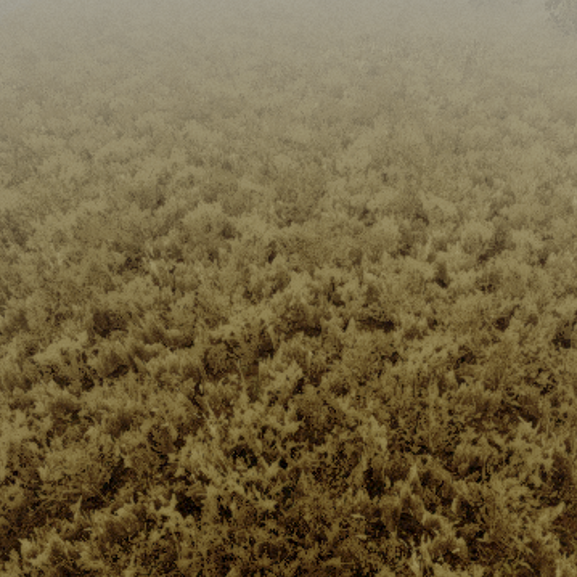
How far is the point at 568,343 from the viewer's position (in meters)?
5.20

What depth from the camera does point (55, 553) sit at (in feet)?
11.7

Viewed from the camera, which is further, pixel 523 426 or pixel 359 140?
pixel 359 140

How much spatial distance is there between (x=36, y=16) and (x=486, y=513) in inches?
1188

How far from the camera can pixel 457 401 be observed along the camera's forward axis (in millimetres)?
4423

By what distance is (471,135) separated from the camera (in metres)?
9.57

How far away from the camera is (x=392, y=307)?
5.60m

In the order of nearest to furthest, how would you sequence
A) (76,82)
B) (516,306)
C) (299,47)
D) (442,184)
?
(516,306)
(442,184)
(76,82)
(299,47)

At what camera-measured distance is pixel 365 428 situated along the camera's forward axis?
3733 millimetres

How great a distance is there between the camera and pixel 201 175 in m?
8.81

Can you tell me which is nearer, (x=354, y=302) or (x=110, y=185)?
(x=354, y=302)

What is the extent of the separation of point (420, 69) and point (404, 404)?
39.1ft

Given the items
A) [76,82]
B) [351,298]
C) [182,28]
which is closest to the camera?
[351,298]

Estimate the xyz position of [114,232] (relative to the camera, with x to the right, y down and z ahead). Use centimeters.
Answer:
(-216, -67, 701)

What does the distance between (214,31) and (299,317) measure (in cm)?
2018

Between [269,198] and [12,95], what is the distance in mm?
9817

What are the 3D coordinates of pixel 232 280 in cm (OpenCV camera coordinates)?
(-59, -6, 591)

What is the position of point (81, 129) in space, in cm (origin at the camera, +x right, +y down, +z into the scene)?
(-403, -310, 1122)

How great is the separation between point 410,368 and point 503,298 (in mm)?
1919

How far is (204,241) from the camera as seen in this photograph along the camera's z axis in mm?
7035

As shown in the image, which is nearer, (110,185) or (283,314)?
(283,314)

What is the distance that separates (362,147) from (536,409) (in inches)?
243

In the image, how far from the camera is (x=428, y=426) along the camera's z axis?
4077 mm
